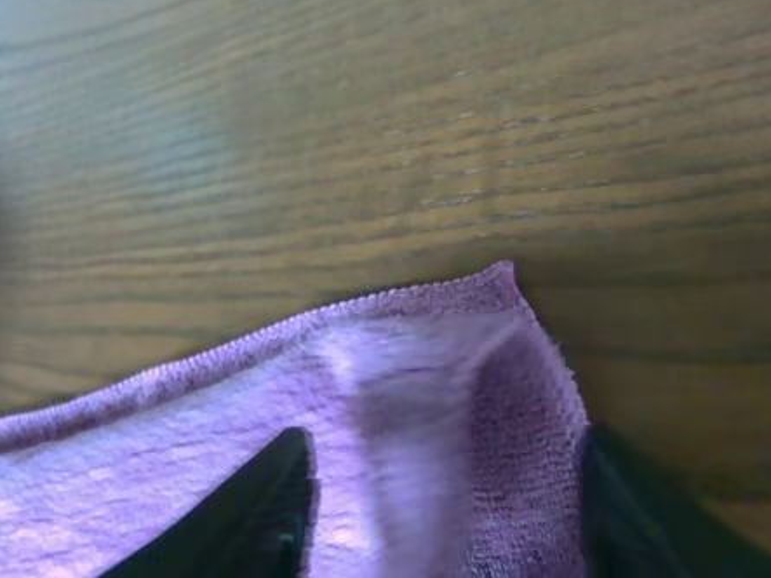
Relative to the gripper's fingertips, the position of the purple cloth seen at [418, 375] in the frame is higher.
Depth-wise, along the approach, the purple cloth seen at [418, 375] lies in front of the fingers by 0.036 m.
